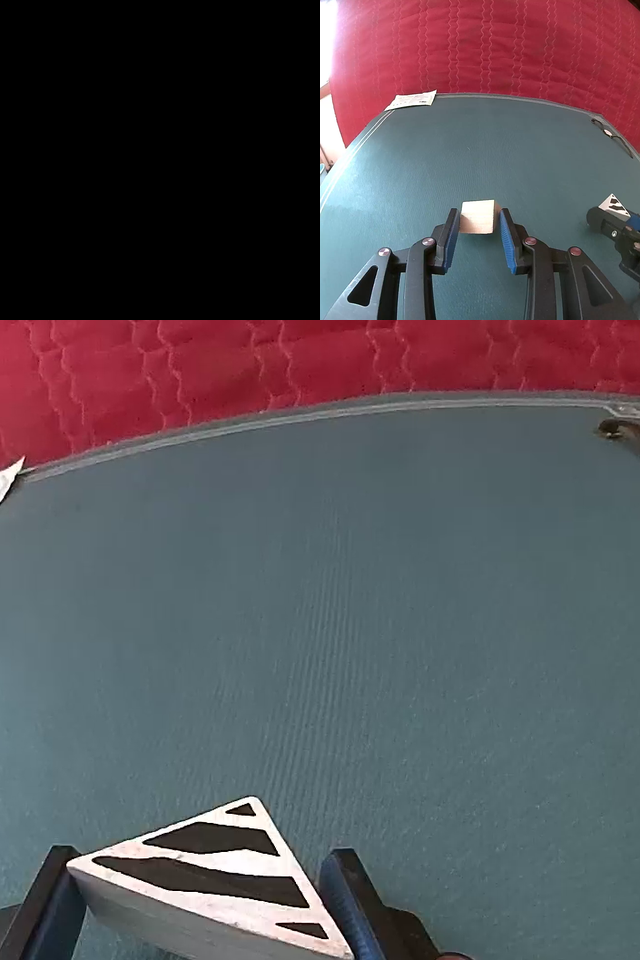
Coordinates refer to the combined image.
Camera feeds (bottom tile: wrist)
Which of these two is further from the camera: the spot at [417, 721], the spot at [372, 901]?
The spot at [417, 721].

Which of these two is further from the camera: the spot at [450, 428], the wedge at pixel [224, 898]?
The spot at [450, 428].

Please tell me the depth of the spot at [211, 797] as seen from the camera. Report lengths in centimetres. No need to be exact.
Around 16 cm.

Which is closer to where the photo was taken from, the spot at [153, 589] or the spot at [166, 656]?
The spot at [166, 656].

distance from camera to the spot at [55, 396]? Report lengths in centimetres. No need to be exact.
Around 46 cm.

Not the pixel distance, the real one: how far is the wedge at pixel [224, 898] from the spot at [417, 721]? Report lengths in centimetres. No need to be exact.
Around 10 cm.

